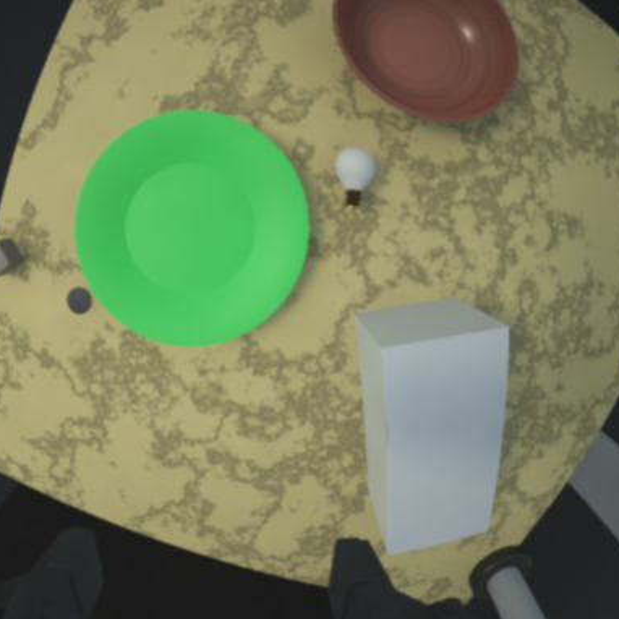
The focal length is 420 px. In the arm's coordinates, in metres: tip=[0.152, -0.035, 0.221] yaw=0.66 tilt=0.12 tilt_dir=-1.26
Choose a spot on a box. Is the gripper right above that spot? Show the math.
Box: at (431, 418)
Where the gripper would land: (251, 329)
Offset right in the image ≈ 0.128 m
Offset up in the image ≈ -0.037 m
Image right, in the arm's axes = (cos(yaw), sin(yaw)) = (cos(0.66), sin(0.66)) = (0.790, 0.613)
Image up, in the arm's axes = (-sin(yaw), cos(yaw)) = (-0.613, 0.790)
Move = offset right × image right + offset up × image up = 0.128 × (0.790, 0.613) + (-0.037) × (-0.613, 0.790) = (0.124, 0.049) m
Goal = tip + move = (0.152, -0.035) + (0.124, 0.049) = (0.276, 0.014) m
Distance to move = √(0.124² + 0.049²) = 0.133 m
Lined up (within 0.02 m)? 0.133 ≥ 0.02, so no
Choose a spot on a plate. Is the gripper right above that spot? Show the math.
Plate: at (192, 227)
Where the gripper would land: (251, 329)
Offset right in the image ≈ -0.048 m
Offset up in the image ≈ 0.079 m
Image right, in the arm's axes = (cos(yaw), sin(yaw)) = (cos(0.66), sin(0.66)) = (0.790, 0.613)
Image up, in the arm's axes = (-sin(yaw), cos(yaw)) = (-0.613, 0.790)
Move = offset right × image right + offset up × image up = -0.048 × (0.790, 0.613) + 0.079 × (-0.613, 0.790) = (-0.086, 0.033) m
Goal = tip + move = (0.152, -0.035) + (-0.086, 0.033) = (0.066, -0.002) m
Distance to move = √((-0.086)² + 0.033²) = 0.092 m
Lined up (within 0.02 m)? 0.092 ≥ 0.02, so no
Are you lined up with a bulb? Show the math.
Bulb: at (354, 174)
Where the gripper would land: (251, 329)
Offset right in the image ≈ 0.074 m
Offset up in the image ≈ 0.123 m
Image right, in the arm's axes = (cos(yaw), sin(yaw)) = (cos(0.66), sin(0.66)) = (0.790, 0.613)
Image up, in the arm's axes = (-sin(yaw), cos(yaw)) = (-0.613, 0.790)
Move = offset right × image right + offset up × image up = 0.074 × (0.790, 0.613) + 0.123 × (-0.613, 0.790) = (-0.017, 0.143) m
Goal = tip + move = (0.152, -0.035) + (-0.017, 0.143) = (0.135, 0.108) m
Distance to move = √((-0.017)² + 0.143²) = 0.144 m
Lined up (within 0.02 m)? 0.144 ≥ 0.02, so no
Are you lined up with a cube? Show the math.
Cube: at (0, 258)
Where the gripper would land: (251, 329)
Offset right in the image ≈ -0.218 m
Offset up in the image ≈ 0.064 m
Image right, in the arm's axes = (cos(yaw), sin(yaw)) = (cos(0.66), sin(0.66)) = (0.790, 0.613)
Image up, in the arm's axes = (-sin(yaw), cos(yaw)) = (-0.613, 0.790)
Move = offset right × image right + offset up × image up = -0.218 × (0.790, 0.613) + 0.064 × (-0.613, 0.790) = (-0.211, -0.083) m
Goal = tip + move = (0.152, -0.035) + (-0.211, -0.083) = (-0.059, -0.118) m
Distance to move = √((-0.211)² + (-0.083)²) = 0.227 m
Lined up (within 0.02 m)? 0.227 ≥ 0.02, so no
